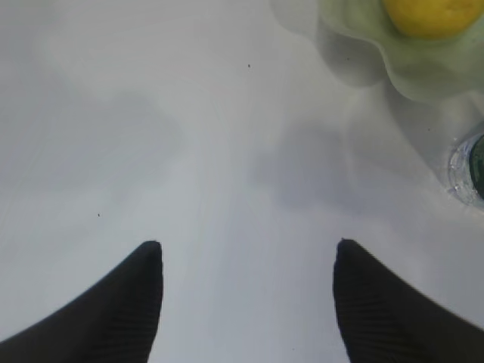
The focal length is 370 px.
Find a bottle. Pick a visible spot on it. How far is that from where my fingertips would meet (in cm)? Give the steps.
Where the fingertips would meet: pixel (249, 267), depth ≈ 12.0 cm
Bottle: pixel (466, 164), depth ≈ 27.4 cm
Forward = object depth − fingertip depth = 27.4 − 12.0 = 15.4 cm
Right of the fingertips ≈ 16.2 cm
Down from the fingertips ≈ -3.5 cm
Total distance = √(forward² + right² + down²) = √(15.4² + 16.2² + (-3.5)²) = 22.6 cm
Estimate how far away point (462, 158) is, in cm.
28.3
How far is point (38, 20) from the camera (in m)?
0.282
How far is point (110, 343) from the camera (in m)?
0.077
